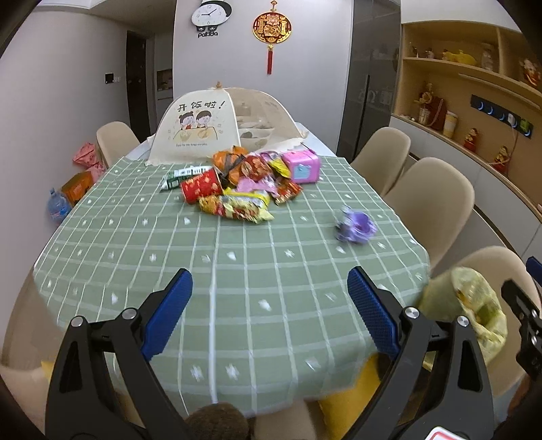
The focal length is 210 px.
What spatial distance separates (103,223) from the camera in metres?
0.374

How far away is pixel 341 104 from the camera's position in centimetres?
191.8

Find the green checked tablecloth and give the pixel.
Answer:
(169,271)

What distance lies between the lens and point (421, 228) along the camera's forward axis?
27.95 inches

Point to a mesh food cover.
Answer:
[210,125]

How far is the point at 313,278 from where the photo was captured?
315 mm

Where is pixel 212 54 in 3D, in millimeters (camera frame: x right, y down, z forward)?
(-555, -1575, 1514)

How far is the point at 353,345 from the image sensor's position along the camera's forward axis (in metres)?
0.221

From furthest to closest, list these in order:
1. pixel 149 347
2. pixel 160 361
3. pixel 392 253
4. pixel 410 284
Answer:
pixel 392 253 → pixel 410 284 → pixel 160 361 → pixel 149 347

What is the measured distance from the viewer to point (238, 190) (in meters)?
0.481

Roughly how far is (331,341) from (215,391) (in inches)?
6.29

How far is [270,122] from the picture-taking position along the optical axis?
0.859 m

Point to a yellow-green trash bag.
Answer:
(474,308)

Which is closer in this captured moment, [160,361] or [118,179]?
[160,361]

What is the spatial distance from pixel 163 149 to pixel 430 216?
41.76 inches

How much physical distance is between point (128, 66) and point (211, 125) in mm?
3401

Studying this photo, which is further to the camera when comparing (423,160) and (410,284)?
(423,160)

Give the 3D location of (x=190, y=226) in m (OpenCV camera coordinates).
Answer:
(-0.158, 0.020, 0.395)

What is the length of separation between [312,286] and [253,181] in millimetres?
291

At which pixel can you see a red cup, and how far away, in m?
(201, 185), 0.427 m

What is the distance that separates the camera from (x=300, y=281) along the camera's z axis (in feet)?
1.013

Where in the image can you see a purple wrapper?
(356,226)

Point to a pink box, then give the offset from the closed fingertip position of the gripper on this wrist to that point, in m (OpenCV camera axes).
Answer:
[301, 166], offset (0.083, -0.162, 0.383)
